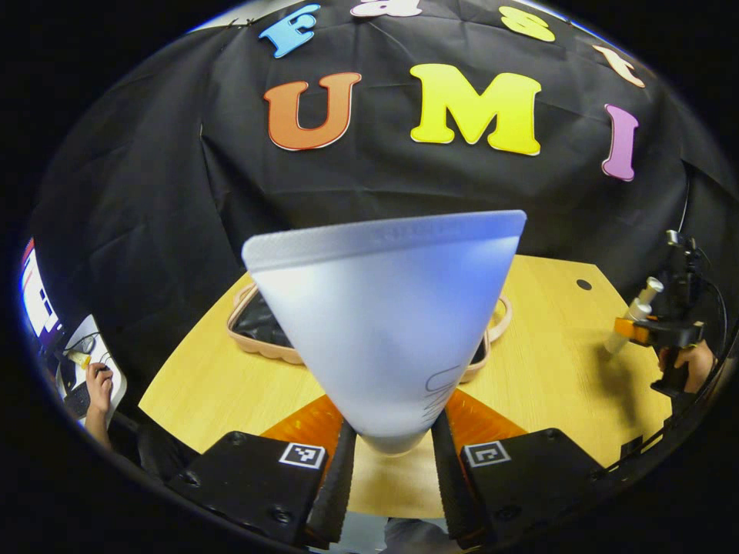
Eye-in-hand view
What's the camera's distance to the point at <493, 167> in cm? Format: JSON
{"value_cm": 47.4}
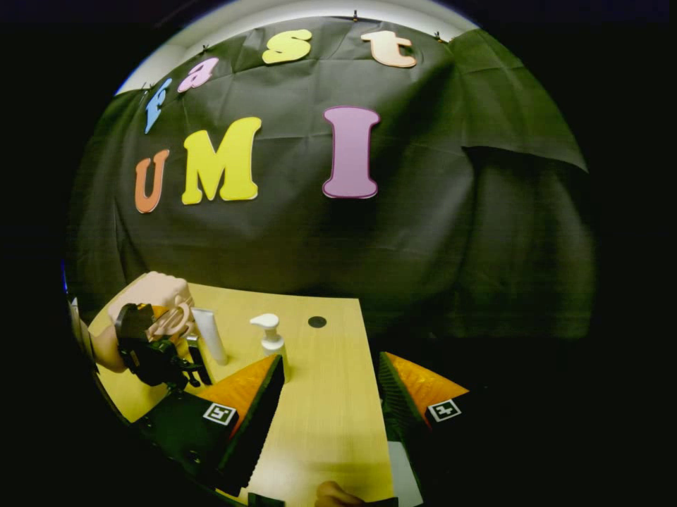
What's the camera's distance to the point at <317, 354> in cm? Format: JSON
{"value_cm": 49.5}
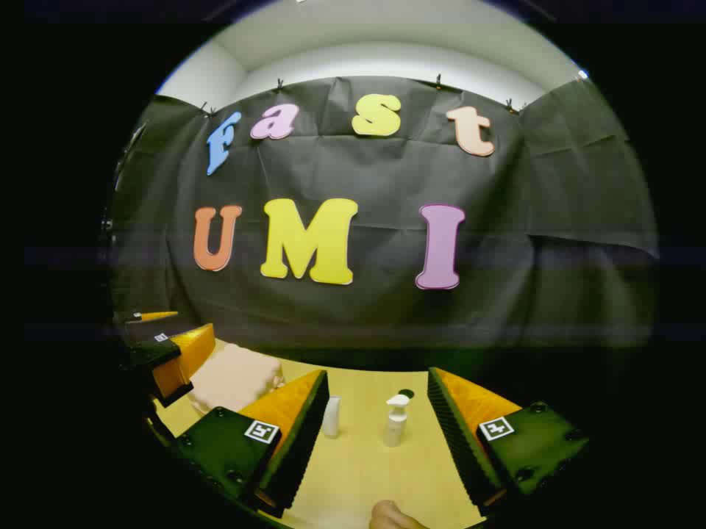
What's the camera's distance to the point at <340, 358> in cm? Format: JSON
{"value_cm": 84.8}
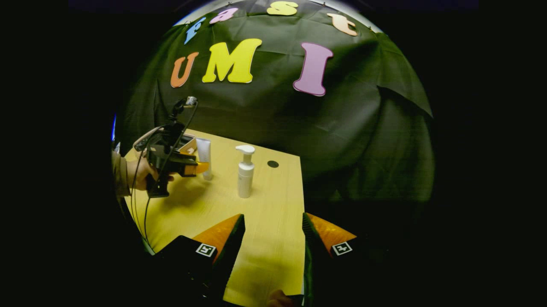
What's the camera's distance to the point at <374, 115> in cm? Format: JSON
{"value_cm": 57.9}
